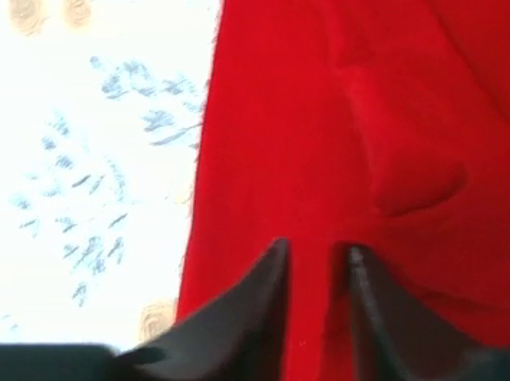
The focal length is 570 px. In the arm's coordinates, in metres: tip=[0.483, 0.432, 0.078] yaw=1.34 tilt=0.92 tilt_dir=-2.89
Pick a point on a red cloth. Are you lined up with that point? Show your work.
Red cloth: pixel (500, 56)
Spot straight below the gripper: (360, 235)
Offset right in the image: about 0.037 m
Offset up in the image: about 0.052 m
Image right, in the arm's axes = (cos(yaw), sin(yaw)) = (cos(1.34), sin(1.34)) = (0.229, 0.973)
Image up, in the arm's axes = (-sin(yaw), cos(yaw)) = (-0.973, 0.229)
Move = offset right * image right + offset up * image up = 0.037 * (0.229, 0.973) + 0.052 * (-0.973, 0.229) = (-0.042, 0.048) m
Target = tip + move = (0.483, 0.432) + (-0.042, 0.048) = (0.441, 0.480) m
Length of the move = sqrt((-0.042)^2 + 0.048^2) = 0.064 m
Lined up (within 0.02 m)? 0.064 >= 0.02, so no
